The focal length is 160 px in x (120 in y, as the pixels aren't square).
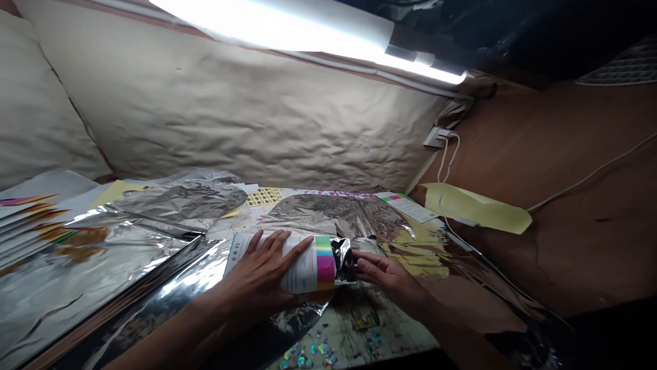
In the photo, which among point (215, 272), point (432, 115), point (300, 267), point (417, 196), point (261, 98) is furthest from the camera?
point (417, 196)

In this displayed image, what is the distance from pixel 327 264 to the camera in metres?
0.295

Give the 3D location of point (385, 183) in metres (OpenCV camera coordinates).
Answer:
(0.308, -0.010, 0.764)

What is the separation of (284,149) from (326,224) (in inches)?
14.62

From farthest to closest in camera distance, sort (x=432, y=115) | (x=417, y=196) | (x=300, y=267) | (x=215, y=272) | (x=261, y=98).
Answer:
(x=417, y=196), (x=432, y=115), (x=261, y=98), (x=215, y=272), (x=300, y=267)

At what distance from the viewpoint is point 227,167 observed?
59.2cm

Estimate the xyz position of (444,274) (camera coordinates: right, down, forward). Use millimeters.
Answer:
(313, 302, 407)

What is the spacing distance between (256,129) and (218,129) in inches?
4.57

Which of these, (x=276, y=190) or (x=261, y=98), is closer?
(x=261, y=98)

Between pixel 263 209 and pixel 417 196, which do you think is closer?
pixel 263 209

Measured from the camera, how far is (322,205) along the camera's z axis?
2.070 feet

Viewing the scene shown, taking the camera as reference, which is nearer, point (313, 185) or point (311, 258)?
point (311, 258)

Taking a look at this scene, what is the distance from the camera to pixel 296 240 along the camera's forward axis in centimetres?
33.8

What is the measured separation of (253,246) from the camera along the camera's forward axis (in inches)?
11.75

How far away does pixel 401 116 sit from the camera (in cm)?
55.8

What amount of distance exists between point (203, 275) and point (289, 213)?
0.281 m

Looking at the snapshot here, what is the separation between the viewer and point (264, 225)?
18.00 inches

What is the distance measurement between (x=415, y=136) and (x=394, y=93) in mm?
225

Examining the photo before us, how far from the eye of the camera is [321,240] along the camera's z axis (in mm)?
341

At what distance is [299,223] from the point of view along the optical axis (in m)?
0.501

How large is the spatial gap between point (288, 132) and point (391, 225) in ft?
1.795

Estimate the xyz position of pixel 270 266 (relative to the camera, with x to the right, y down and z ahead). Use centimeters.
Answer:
(-8.3, 17.8, 26.3)

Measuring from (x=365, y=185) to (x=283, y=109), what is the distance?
0.522 m
